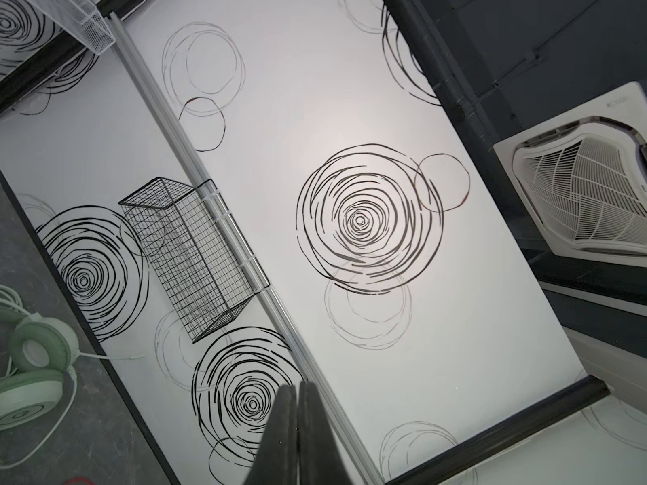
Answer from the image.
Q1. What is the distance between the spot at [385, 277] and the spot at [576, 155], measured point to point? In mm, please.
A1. 1736 mm.

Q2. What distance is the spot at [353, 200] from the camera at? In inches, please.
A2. 24.6 in.

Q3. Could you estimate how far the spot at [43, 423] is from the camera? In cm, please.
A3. 42.6 cm.

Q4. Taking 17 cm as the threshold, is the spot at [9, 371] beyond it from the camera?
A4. Yes.

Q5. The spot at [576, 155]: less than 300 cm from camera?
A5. Yes.

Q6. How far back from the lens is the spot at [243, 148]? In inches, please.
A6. 24.2 in.

